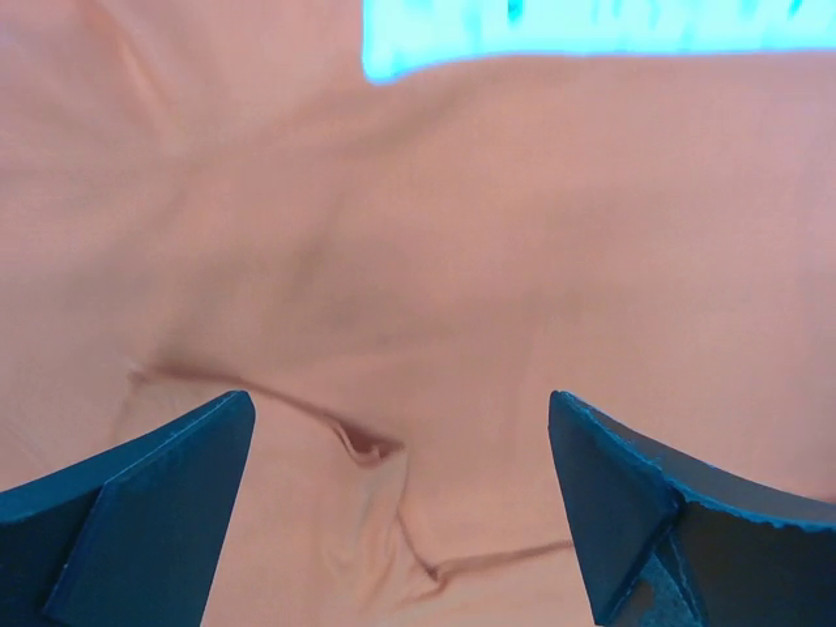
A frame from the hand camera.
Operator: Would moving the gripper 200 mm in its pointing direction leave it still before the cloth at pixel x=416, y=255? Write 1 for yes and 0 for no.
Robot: 0
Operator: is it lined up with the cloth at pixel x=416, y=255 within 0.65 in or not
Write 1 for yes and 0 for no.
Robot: 0
